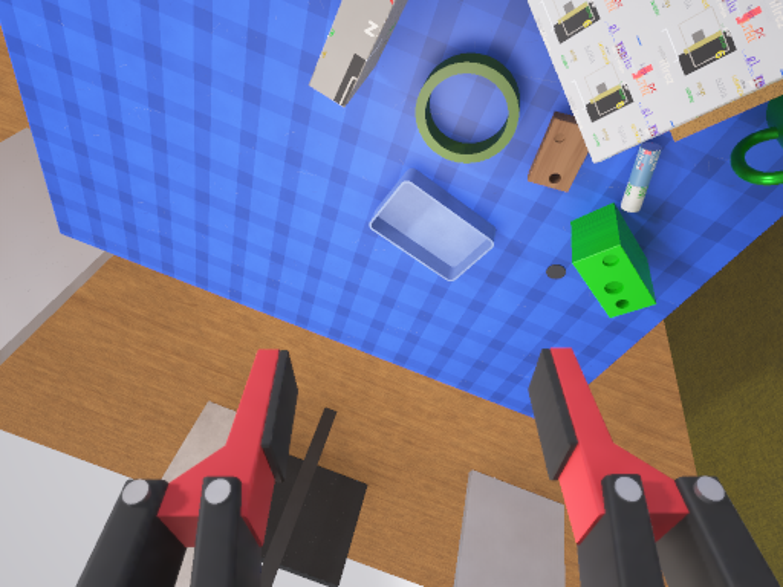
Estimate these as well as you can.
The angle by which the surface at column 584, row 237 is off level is 90 deg.
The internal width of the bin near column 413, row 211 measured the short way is 78 millimeters.
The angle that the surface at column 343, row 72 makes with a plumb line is 90 deg.
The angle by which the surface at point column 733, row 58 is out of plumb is 60 deg.
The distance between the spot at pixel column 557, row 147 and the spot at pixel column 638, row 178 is 81 millimeters.
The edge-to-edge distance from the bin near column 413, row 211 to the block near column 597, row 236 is 80 millimeters.
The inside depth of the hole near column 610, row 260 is 5 millimeters.
